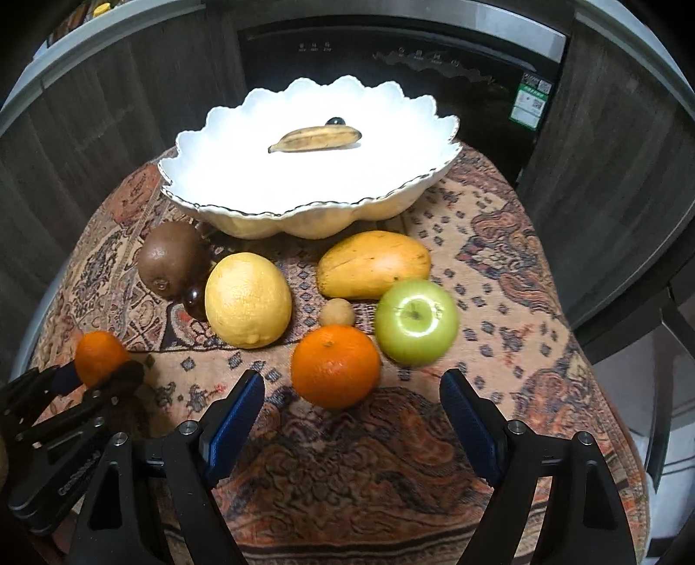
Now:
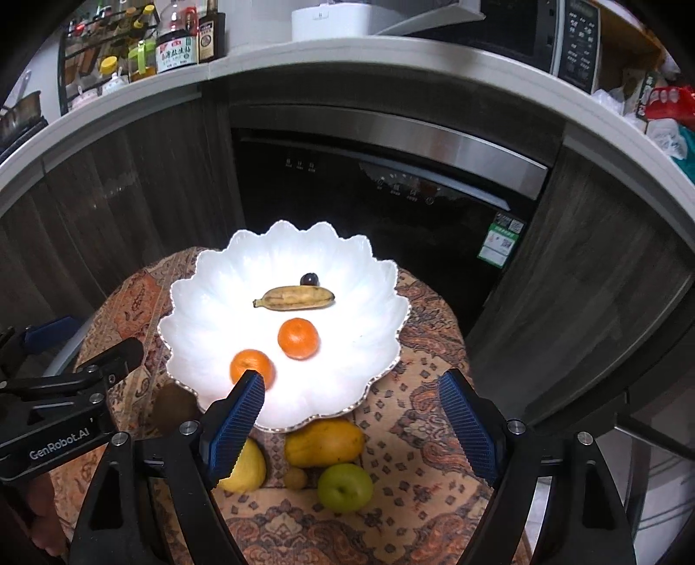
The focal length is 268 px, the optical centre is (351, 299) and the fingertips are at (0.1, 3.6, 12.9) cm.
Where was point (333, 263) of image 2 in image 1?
[359, 109]
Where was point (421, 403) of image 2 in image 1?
[485, 230]
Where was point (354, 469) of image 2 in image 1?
[428, 284]
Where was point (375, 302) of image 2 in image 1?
[410, 131]
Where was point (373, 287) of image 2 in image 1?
[407, 122]
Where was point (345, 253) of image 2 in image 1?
[372, 99]
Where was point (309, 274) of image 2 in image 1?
[334, 118]
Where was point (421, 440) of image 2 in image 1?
[496, 270]
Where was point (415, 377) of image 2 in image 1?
[471, 206]
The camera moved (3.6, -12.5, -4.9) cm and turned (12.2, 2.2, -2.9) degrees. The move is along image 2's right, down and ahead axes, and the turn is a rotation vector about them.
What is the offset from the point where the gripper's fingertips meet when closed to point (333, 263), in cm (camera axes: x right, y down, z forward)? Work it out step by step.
Match in image 1: (359, 109)
Lens distortion: too large to triangulate
Depth ≈ 37.3 cm
Right of the camera = (x − centre x) × depth / focal length = (333 − 351) × 37.3 / 268 = -2.5 cm
Down from the camera = (y − centre y) × depth / focal length = (263 − 299) × 37.3 / 268 = -5.0 cm
Offset = (right, down, depth) − fingertips = (-2.5, -5.0, 37.3) − (0.1, 3.6, 12.9) = (-2.6, -8.6, 24.4) cm
Between the fingers? no
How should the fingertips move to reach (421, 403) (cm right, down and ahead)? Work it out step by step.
Match in image 1: (485, 230)
Lens distortion: too large to triangulate
Depth ≈ 27.6 cm
Right of the camera ≈ 7.9 cm
Down from the camera ≈ 11.5 cm
Offset = (right, down, depth) − fingertips = (7.9, 11.5, 27.6) − (0.1, 3.6, 12.9) = (7.8, 7.9, 14.7) cm
Between the fingers? no
